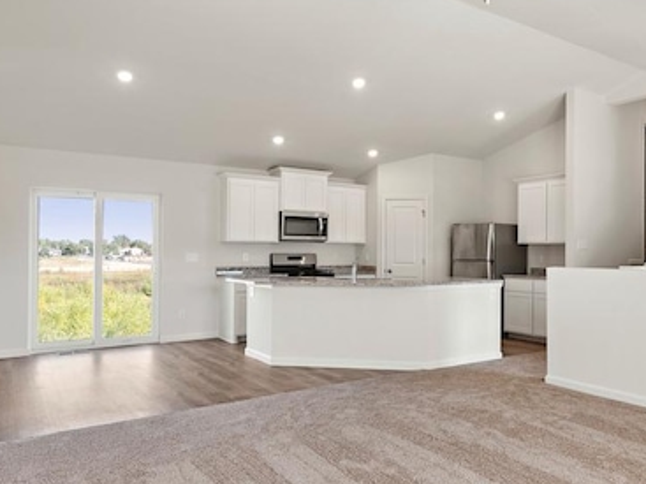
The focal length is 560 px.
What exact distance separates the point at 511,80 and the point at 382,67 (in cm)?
151

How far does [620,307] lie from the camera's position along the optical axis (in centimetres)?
429

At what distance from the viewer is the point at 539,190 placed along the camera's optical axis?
23.7 ft

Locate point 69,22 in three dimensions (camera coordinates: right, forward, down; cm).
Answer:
(-183, 428, -162)

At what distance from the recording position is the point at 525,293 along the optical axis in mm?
7119

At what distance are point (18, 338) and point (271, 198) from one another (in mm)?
3270

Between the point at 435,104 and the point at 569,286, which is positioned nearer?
the point at 569,286

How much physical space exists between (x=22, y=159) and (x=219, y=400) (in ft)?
12.8

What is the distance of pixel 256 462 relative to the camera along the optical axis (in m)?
3.17

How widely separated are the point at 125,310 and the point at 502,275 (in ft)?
16.1

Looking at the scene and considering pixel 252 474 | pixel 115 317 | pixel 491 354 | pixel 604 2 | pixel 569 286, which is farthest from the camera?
pixel 115 317

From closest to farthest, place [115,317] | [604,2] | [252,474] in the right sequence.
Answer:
[252,474] → [604,2] → [115,317]

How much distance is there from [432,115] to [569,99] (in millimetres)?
1566

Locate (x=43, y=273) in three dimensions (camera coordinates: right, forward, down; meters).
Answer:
(-3.14, 6.74, 0.35)

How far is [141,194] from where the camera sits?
7148 millimetres

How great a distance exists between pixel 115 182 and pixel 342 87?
312 centimetres

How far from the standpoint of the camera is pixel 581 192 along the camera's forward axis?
5978 mm

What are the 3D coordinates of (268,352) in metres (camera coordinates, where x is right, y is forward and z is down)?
(-0.53, 5.83, 1.13)

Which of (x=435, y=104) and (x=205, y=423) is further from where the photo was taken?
(x=435, y=104)

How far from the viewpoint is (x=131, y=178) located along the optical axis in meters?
7.08

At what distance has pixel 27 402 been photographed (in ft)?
15.3

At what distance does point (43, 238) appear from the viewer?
6.72 meters

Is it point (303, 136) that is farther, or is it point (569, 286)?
point (303, 136)
